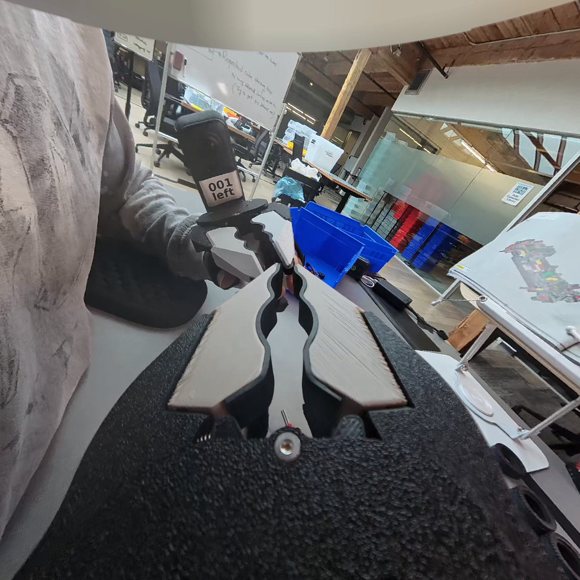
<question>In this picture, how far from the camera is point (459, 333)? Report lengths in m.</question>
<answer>The distance between the lens and point (459, 333) is 2.40 meters.</answer>
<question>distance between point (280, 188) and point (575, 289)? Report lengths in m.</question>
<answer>Measured in 3D, the distance from point (280, 188) to point (575, 289) is 2.59 meters.</answer>
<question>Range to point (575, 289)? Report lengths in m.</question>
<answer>Point (575, 289) lies at roughly 0.36 meters from the camera.</answer>
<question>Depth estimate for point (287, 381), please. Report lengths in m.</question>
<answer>Point (287, 381) is at a depth of 0.31 meters.</answer>
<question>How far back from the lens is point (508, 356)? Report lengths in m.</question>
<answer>From the look of it, point (508, 356) is 2.98 meters from the camera.</answer>
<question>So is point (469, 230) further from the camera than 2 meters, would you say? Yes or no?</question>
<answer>yes</answer>
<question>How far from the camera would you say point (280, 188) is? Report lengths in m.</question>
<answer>Seen from the camera, point (280, 188) lies at a depth of 2.64 meters.</answer>
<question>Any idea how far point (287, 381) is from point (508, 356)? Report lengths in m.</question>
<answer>Measured in 3D, the distance from point (287, 381) to point (508, 356) is 3.84 meters.</answer>
